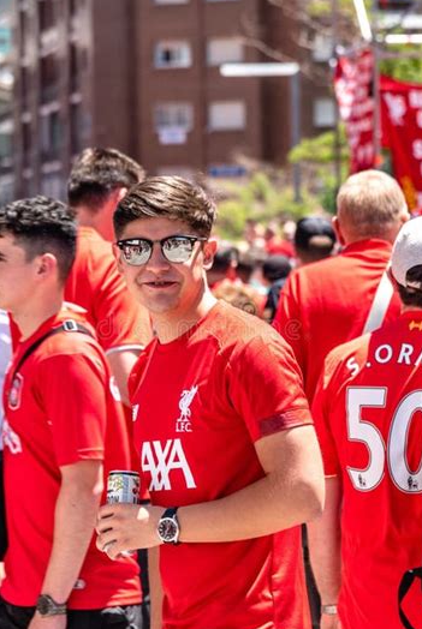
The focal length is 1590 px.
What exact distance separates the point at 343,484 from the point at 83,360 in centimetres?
83

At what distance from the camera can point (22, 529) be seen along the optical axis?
4616 millimetres

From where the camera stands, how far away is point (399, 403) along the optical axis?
4.04m

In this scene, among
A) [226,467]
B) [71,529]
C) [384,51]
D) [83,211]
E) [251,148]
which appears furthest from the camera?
[251,148]

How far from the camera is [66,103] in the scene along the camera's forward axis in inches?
2899

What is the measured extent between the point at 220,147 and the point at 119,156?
206 ft

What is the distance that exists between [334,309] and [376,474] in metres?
1.48

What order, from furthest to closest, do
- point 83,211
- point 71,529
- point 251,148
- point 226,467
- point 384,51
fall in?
point 251,148 > point 384,51 > point 83,211 > point 71,529 > point 226,467

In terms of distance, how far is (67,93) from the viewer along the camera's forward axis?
242 ft

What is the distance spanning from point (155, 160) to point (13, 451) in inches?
2563

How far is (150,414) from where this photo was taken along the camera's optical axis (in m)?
3.65

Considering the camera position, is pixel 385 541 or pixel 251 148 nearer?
pixel 385 541

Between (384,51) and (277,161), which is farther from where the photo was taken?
(277,161)

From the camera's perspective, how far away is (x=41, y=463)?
15.0ft

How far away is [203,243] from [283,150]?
6524 centimetres

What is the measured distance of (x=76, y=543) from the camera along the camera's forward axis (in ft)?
14.4

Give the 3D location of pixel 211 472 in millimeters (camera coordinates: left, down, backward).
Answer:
(0, 351, -3522)

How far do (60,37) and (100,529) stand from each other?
73.4 m

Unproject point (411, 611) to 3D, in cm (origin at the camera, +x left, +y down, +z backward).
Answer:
(-50, 74, -393)

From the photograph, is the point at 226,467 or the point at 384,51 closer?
the point at 226,467

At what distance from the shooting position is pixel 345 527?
13.7 ft

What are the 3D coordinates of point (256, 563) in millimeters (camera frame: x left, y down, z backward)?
(-102, 555, -3530)

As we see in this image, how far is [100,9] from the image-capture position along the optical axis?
2757 inches
